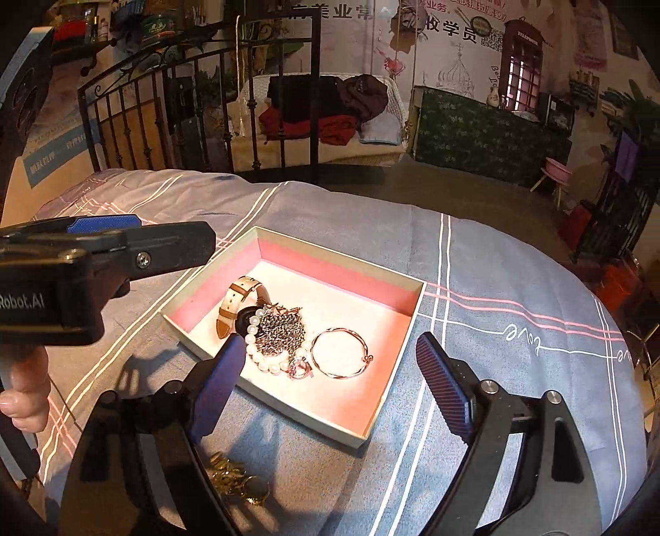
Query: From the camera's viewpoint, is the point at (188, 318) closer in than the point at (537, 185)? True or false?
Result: True
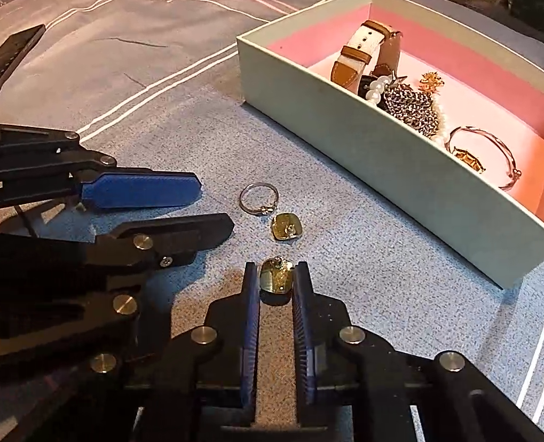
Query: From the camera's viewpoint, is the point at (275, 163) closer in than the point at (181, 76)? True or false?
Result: True
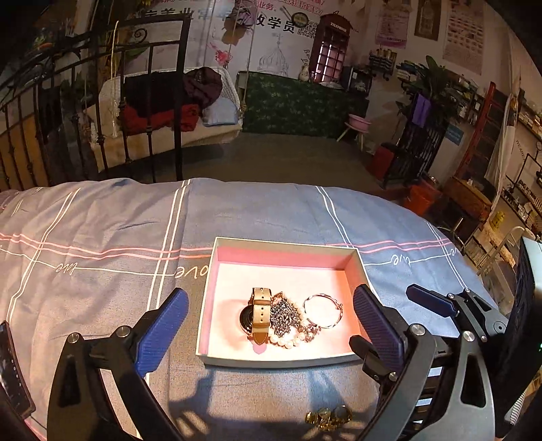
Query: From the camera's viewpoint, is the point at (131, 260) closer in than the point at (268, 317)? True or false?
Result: False
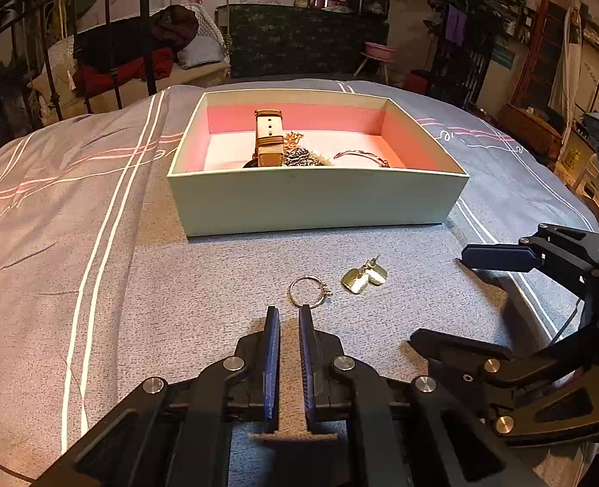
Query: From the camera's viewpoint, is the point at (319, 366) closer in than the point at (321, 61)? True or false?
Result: True
